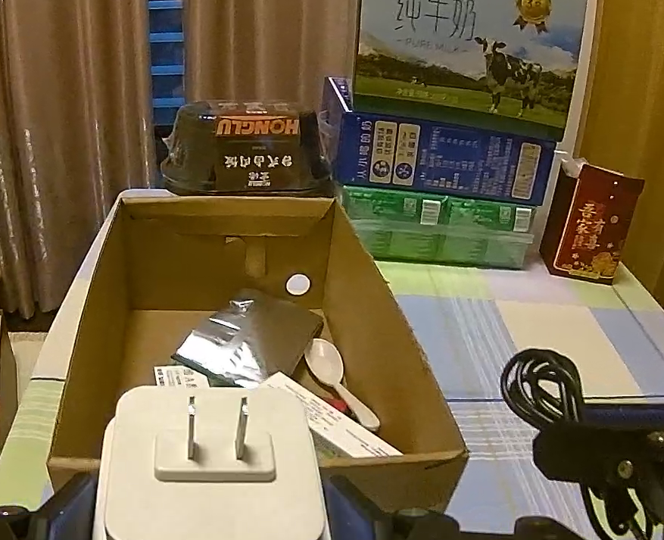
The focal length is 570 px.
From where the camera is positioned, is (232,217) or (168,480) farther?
(232,217)

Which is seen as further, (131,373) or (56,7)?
(56,7)

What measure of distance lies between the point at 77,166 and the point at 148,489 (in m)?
1.685

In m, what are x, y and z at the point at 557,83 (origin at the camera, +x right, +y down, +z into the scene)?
(0.278, -0.227, 0.619)

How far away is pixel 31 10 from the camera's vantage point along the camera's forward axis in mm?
1300

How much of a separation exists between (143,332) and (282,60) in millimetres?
1230

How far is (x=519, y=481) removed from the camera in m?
0.426

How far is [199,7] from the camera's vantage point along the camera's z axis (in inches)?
55.31

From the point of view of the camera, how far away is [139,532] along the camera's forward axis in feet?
0.344

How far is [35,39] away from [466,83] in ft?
4.229

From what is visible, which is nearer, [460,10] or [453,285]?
[460,10]

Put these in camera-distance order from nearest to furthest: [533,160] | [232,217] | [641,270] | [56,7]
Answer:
[232,217]
[533,160]
[641,270]
[56,7]

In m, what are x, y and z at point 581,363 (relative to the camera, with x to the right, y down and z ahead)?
(0.283, 0.093, 0.581)

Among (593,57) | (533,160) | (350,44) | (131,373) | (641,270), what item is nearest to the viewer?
(131,373)

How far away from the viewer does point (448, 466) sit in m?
0.268

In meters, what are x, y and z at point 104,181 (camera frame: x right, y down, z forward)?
(-0.674, -0.283, 1.598)

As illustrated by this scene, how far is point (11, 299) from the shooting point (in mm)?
1627

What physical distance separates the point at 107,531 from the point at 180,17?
162.4 cm

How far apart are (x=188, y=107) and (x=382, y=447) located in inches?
18.30

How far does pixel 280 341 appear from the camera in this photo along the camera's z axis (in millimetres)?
469

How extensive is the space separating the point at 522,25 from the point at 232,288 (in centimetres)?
44.4

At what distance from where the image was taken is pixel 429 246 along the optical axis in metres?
0.710

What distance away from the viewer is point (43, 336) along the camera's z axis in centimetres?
90.8
